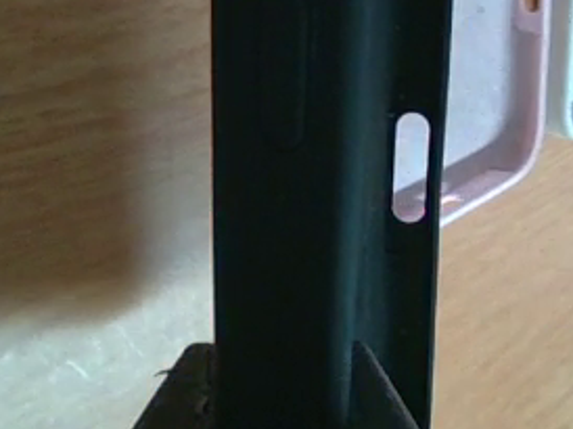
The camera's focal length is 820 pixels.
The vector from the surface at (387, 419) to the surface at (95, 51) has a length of 80 millimetres.
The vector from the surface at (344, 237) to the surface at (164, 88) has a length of 85 millimetres.
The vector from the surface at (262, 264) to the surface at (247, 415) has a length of 14 millimetres.
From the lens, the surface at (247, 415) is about 71 millimetres away.
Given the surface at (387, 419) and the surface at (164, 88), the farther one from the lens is the surface at (164, 88).
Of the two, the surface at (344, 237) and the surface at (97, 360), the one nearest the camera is the surface at (344, 237).
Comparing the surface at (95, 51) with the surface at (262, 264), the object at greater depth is the surface at (95, 51).
